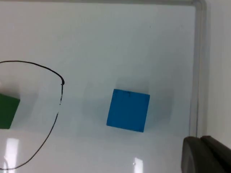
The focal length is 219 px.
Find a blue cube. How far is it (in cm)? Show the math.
Position in the image: (128, 110)
Edge pixels: (109, 106), (147, 113)
Apparent span = sqrt((147 - 109)**2 + (113 - 106)**2) = 39 px
Physical span ~ 4.9 cm
Depth = focal length * physical span / apparent span = 219 * 4.9 / 39 = 27.5 cm
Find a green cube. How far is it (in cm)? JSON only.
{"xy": [8, 110], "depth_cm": 34.2}
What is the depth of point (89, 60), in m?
0.36
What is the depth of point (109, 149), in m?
0.33
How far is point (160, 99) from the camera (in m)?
0.33
